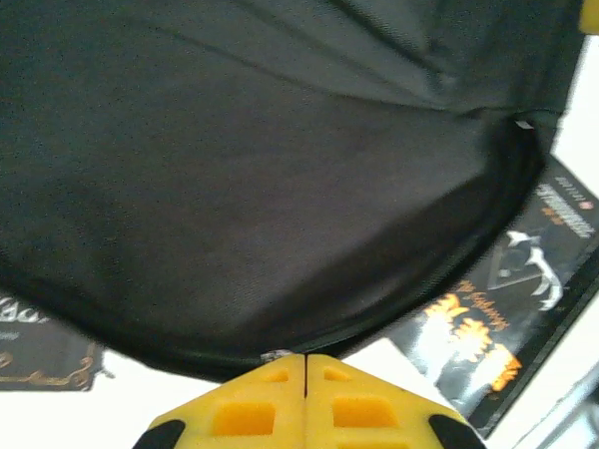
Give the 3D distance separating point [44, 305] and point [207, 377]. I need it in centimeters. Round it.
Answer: About 11 cm.
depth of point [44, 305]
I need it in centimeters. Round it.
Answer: About 24 cm.
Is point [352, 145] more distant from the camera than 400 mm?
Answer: Nope.
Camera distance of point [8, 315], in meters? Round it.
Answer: About 0.25 m.
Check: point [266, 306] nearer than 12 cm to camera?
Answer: Nope.
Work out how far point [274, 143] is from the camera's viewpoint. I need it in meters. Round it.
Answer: About 0.28 m.
